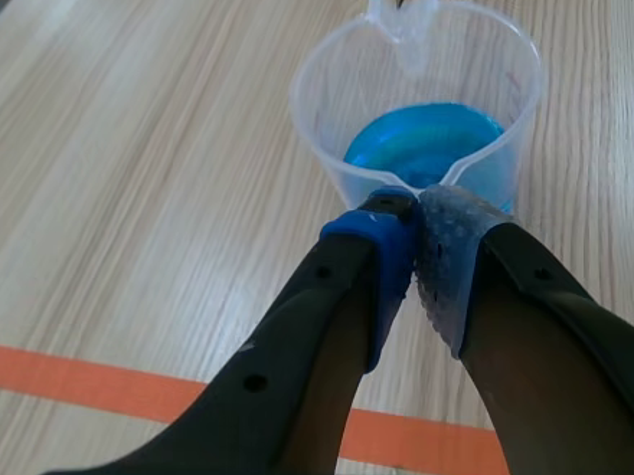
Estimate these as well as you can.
Tell me the distance from the viewpoint to point [610, 216]. Measure in millimetres. Roughly is fine. Reply in plain English.
Answer: I'd estimate 250 millimeters.
Is point [16, 441] less than 100 millimeters from the camera? Write 1 for yes and 0 for no.
Answer: 0
Which is at less depth: point [78, 269] or point [515, 382]? Reply in plain English.
Answer: That would be point [515, 382].
What's the depth to point [314, 203] in millimetres? Roughly is fine. Reply in plain English.
Answer: Roughly 299 millimeters from the viewpoint.
Tell me the distance from the camera to point [588, 186]. Measure in millimetres. Roughly is fine. Reply in plain English.
Answer: Approximately 261 millimeters.
Based on this photo, what's the distance between point [515, 382] and point [314, 203] in millimetres? Roughly is fine. Reply in plain English.
Answer: Somewhere around 218 millimeters.
Please tell me the depth of point [477, 243] as seen from the camera. Measure in millimetres. Roughly is fine. Reply in plain English.
Answer: Approximately 96 millimeters.
